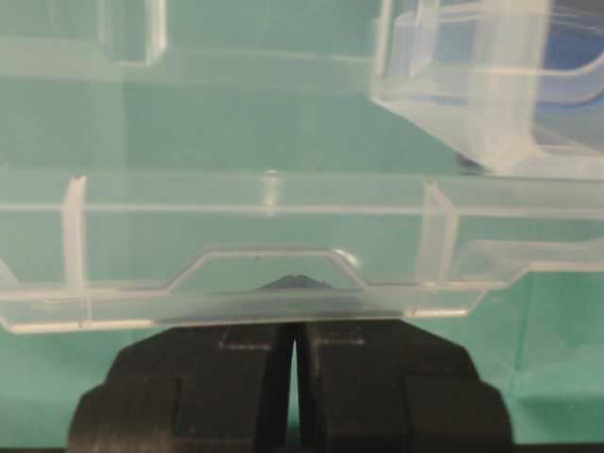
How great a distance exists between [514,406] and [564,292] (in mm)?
81

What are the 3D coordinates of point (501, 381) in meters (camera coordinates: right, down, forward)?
(0.129, 0.093, 0.389)

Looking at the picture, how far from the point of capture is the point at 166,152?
319 mm

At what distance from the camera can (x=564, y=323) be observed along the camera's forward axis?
0.38 metres

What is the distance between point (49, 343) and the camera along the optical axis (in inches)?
14.24

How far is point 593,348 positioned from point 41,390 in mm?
342

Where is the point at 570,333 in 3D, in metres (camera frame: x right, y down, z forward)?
(0.170, 0.061, 0.382)

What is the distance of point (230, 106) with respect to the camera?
1.043 feet

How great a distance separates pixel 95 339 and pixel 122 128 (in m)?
0.13

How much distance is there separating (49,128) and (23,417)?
0.18m

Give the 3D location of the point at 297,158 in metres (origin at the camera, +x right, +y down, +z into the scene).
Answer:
(0.000, -0.041, 0.326)

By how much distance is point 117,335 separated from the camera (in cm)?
36.3

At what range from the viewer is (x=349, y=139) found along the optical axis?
12.78 inches

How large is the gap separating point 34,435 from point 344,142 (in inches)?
10.23

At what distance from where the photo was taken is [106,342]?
36.4 centimetres

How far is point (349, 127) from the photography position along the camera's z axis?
0.32m

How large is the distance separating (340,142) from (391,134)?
0.090 feet

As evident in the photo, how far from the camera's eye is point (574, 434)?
1.319 feet
